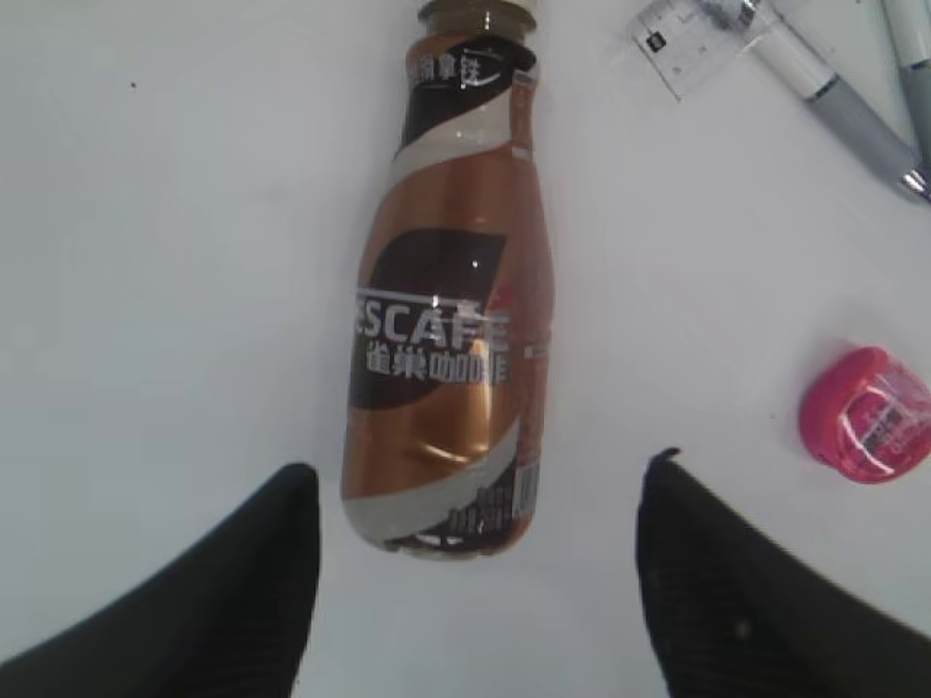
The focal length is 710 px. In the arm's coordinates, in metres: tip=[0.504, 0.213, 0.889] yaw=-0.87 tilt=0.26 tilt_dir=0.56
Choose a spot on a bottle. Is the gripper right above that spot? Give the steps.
Bottle: at (454, 301)
Spot straight below the gripper: (466, 419)
Offset right in the picture ≈ -0.004 m
Offset up in the picture ≈ 0.031 m
Picture right, in the arm's axes = (cos(yaw), sin(yaw)) = (cos(-0.87), sin(-0.87)) = (0.645, -0.764)
Picture up, in the arm's axes = (-sin(yaw), cos(yaw)) = (0.764, 0.645)
Move = offset right · picture right + offset up · picture up = -0.004 · (0.645, -0.764) + 0.031 · (0.764, 0.645) = (0.021, 0.023) m
Target = tip + move = (0.504, 0.213) + (0.021, 0.023) = (0.525, 0.236) m
Length of the move = √(0.021² + 0.023²) = 0.031 m
Lined up (within 0.02 m)? 0.031 ≥ 0.02, so no
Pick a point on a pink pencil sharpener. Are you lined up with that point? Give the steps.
Pink pencil sharpener: at (864, 420)
Spot straight below the gripper: (466, 419)
Offset right in the picture ≈ 0.131 m
Offset up in the picture ≈ -0.011 m
Picture right, in the arm's axes = (cos(yaw), sin(yaw)) = (cos(-0.87), sin(-0.87)) = (0.645, -0.764)
Picture up, in the arm's axes = (-sin(yaw), cos(yaw)) = (0.764, 0.645)
Move = offset right · picture right + offset up · picture up = 0.131 · (0.645, -0.764) + (-0.011) · (0.764, 0.645) = (0.076, -0.107) m
Target = tip + move = (0.504, 0.213) + (0.076, -0.107) = (0.580, 0.106) m
Length of the move = √(0.076² + (-0.107)²) = 0.131 m
Lined up (within 0.02 m)? 0.131 ≥ 0.02, so no
